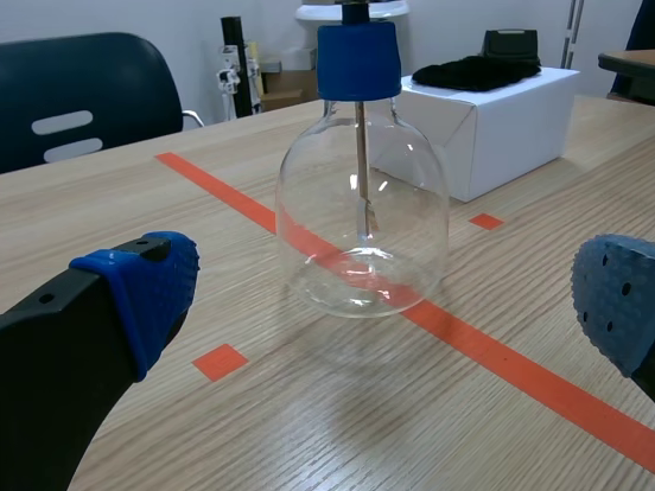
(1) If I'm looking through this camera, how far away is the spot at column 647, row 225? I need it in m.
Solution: 0.384 metres
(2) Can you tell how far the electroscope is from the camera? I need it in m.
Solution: 0.245 metres
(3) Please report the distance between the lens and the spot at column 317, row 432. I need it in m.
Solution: 0.235 metres
